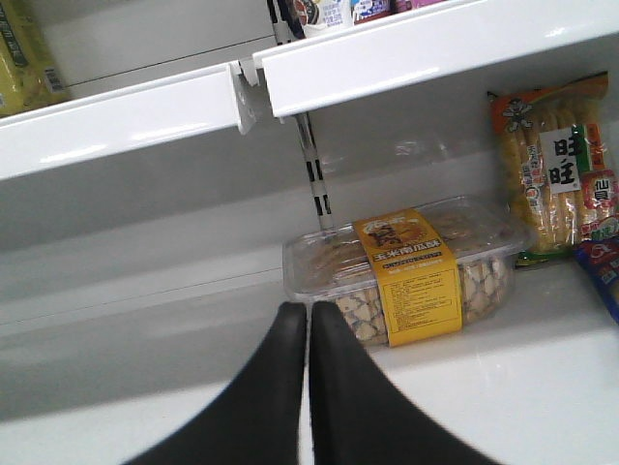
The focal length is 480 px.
Question: What distance separates the snack bag at [557, 170] from the yellow label at [406, 275]? I need it in cm. A rough figure will do. Just the number.
Answer: 27

Question: Does the snack bag at [557, 170] appear deeper in the image than the yellow label at [406, 275]?
Answer: Yes.

Question: Which one is deeper in the image, the point at [429, 177] or the point at [507, 378]?
Answer: point at [429, 177]

Question: farther from camera: the point at [438, 428] or the point at [588, 302]?
Answer: point at [588, 302]

Question: Can you measure the point at [507, 378] to the point at [588, 302]? I need it in cm. A rough figure will do. Just the number.
Answer: 15

Question: Depth estimate for the point at [574, 81], please. I need it in cm. A rough figure will do. Just the number.
Answer: 59

Question: Let me know the depth of the point at [567, 105]. I need it in cm. A rough figure will do. Just the number.
Answer: 59

Question: What's the distance to the point at [337, 159] from the camera position? I need it in cm. A rough figure will do. Just the number.
Answer: 65

